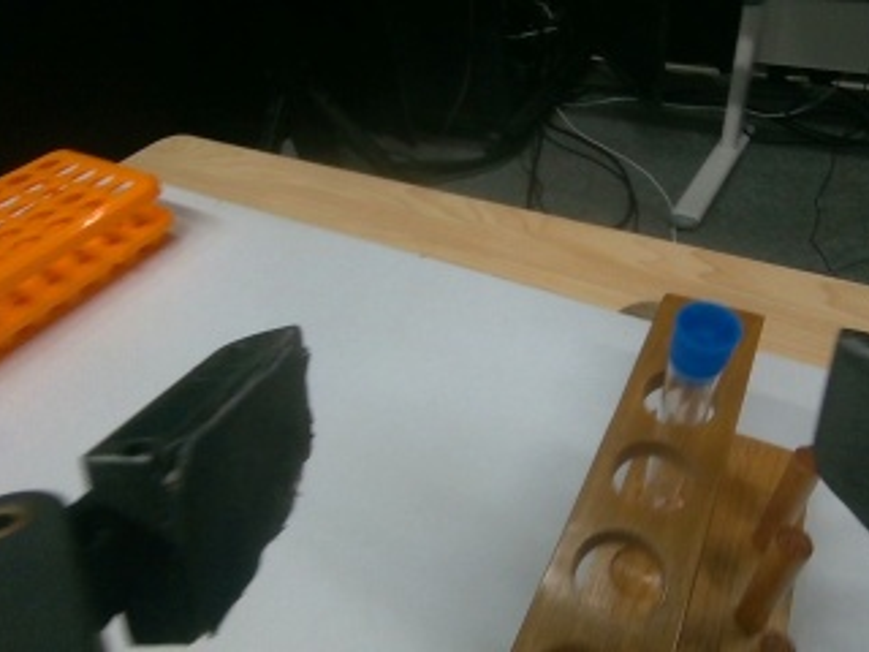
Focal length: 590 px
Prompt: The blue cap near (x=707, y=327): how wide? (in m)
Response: 0.016 m.

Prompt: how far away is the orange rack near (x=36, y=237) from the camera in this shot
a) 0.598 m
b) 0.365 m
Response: b

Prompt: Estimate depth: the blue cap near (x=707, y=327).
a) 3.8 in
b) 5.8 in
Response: b

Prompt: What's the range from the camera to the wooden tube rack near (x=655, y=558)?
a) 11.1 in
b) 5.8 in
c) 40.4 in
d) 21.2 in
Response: b

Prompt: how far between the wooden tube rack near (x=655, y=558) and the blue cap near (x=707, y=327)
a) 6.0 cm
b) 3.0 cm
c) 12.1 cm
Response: a

